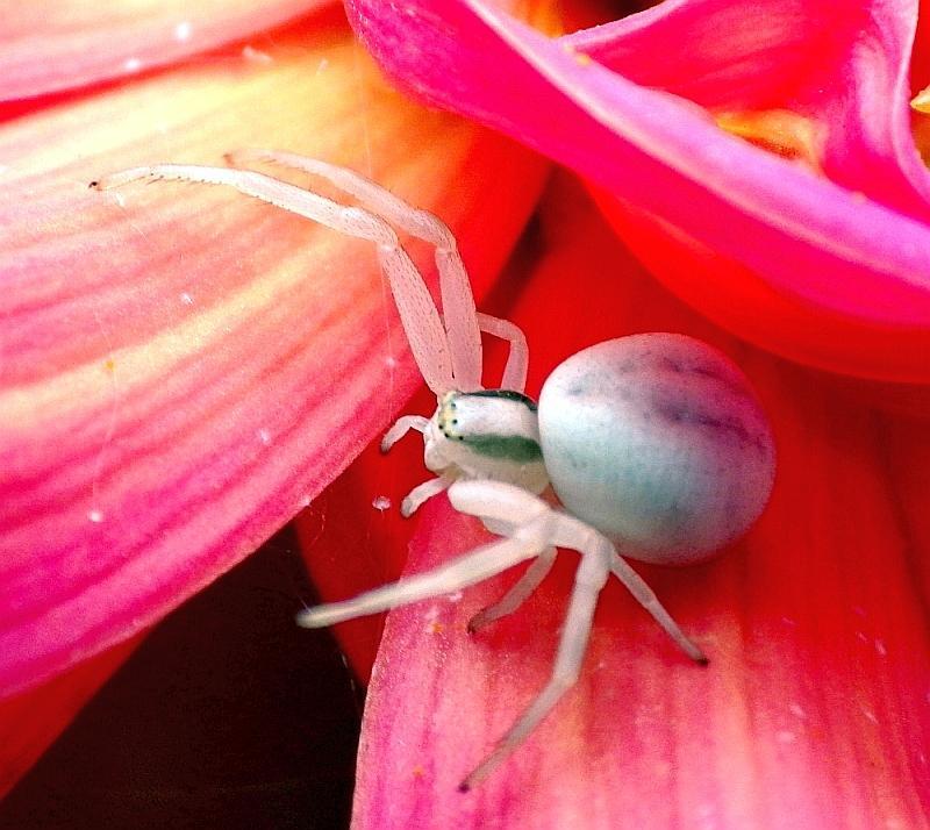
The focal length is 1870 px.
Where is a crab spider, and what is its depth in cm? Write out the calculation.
Position in the image: (581, 438)
Edge pixels: (233, 155), (702, 652)
Span in pixels = √((702 - 233)² + (652 - 155)²) = 683 px
Physical span ≈ 1.7 cm
Depth = focal length · physical span / span in pixels = 1870 · 1.7 / 683 = 4.7 cm
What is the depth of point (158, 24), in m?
0.05
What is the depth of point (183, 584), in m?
0.04
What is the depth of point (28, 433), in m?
0.04
